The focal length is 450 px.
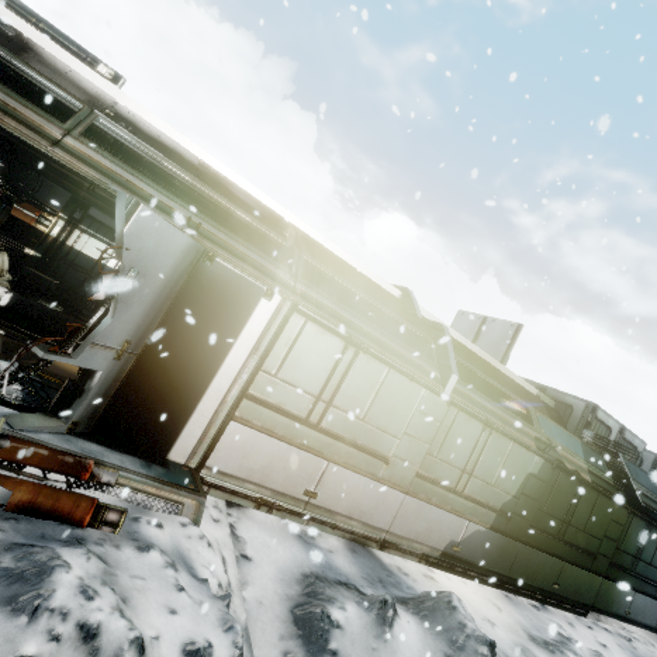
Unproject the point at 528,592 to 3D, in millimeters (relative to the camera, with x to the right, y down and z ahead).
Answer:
(4419, 5741, 10321)

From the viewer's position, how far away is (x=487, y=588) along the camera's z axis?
31.3ft

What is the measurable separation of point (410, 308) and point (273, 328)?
4791mm

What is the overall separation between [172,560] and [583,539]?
10.2m

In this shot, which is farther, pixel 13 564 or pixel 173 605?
pixel 173 605

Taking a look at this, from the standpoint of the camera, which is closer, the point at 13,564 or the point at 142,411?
the point at 13,564

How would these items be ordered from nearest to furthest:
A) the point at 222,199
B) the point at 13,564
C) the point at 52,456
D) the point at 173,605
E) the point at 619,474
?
the point at 13,564
the point at 173,605
the point at 52,456
the point at 222,199
the point at 619,474

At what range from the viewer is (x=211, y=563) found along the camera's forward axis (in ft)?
17.1

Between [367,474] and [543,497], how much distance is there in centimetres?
475

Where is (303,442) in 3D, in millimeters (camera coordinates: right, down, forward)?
(-365, 1709, 7169)

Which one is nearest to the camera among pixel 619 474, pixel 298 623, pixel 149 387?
pixel 298 623

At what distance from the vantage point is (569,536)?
10658 millimetres

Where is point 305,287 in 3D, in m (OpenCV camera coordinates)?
(-0.35, -0.69, 7.32)

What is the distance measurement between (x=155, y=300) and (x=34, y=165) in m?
8.20

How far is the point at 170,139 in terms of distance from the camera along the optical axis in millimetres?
8068

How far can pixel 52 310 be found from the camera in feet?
36.7

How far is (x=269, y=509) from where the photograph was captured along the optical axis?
715 centimetres

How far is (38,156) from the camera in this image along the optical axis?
10893 mm

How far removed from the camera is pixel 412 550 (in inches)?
338

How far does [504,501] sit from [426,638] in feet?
14.4

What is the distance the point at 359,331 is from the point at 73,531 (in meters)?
4.73

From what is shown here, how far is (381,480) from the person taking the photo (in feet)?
26.2

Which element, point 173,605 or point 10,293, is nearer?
point 173,605
